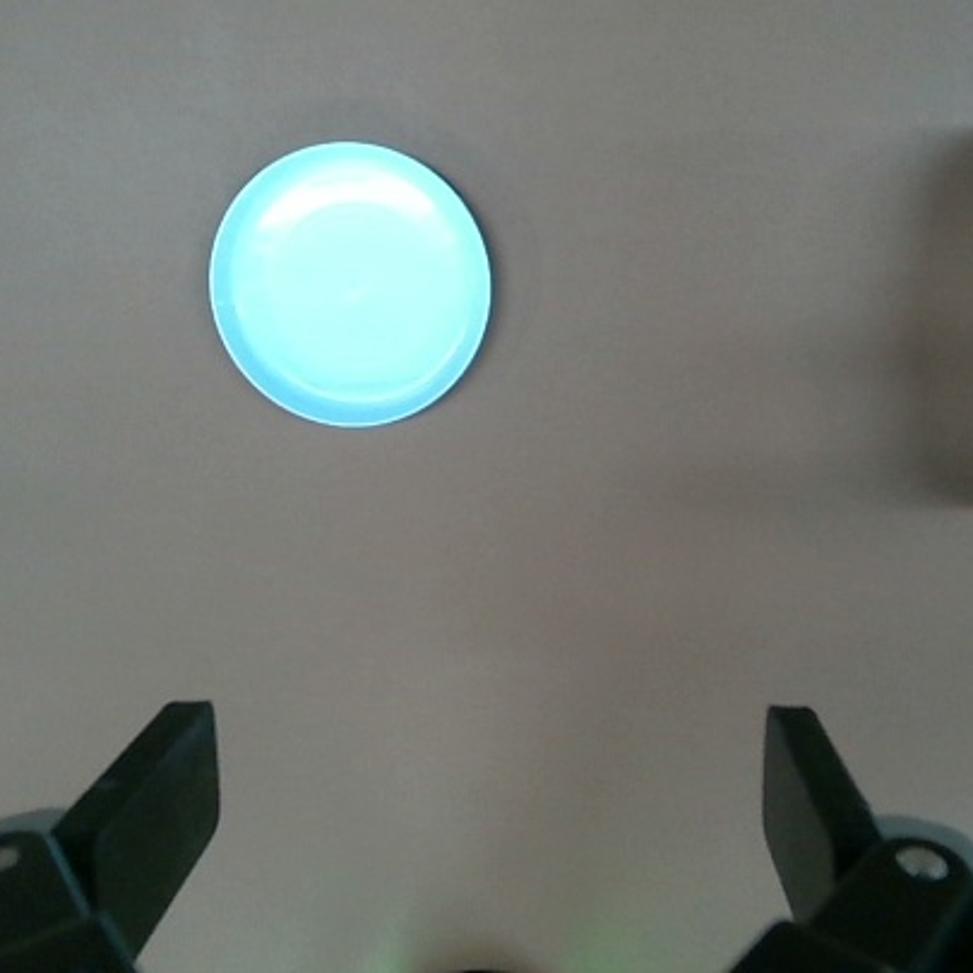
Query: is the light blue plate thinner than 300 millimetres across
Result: Yes.
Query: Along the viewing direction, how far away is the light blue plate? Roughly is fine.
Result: 619 millimetres.
